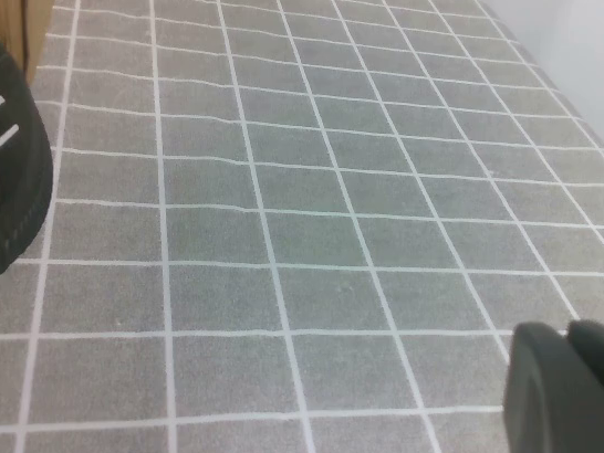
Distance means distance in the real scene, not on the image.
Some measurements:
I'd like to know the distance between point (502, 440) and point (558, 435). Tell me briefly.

About 9 in, straight-line.

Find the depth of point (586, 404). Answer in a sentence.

It's about 3 in away.

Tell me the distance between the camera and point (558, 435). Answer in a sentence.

The depth is 3 in.

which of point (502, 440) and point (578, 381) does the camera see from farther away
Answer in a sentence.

Point (502, 440) is further.

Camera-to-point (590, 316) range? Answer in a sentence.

The depth is 15 in.

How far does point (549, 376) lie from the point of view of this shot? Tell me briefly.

4 in, roughly.

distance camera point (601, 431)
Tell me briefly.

About 3 in.

